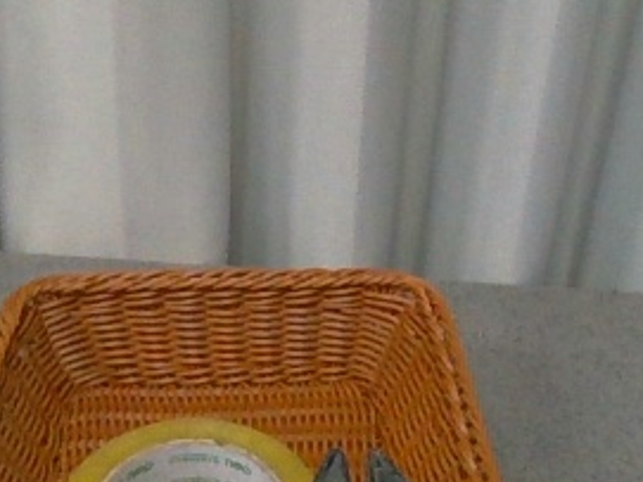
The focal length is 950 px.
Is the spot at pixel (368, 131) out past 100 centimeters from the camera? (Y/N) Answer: N.
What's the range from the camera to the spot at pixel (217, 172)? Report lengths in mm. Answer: 647 millimeters.
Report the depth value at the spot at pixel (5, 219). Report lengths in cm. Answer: 67.2 centimeters.
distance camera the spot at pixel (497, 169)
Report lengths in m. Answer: 0.662 meters.
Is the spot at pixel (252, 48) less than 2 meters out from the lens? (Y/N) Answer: Y.
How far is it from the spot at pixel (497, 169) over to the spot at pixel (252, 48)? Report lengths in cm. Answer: 18.7 centimeters.
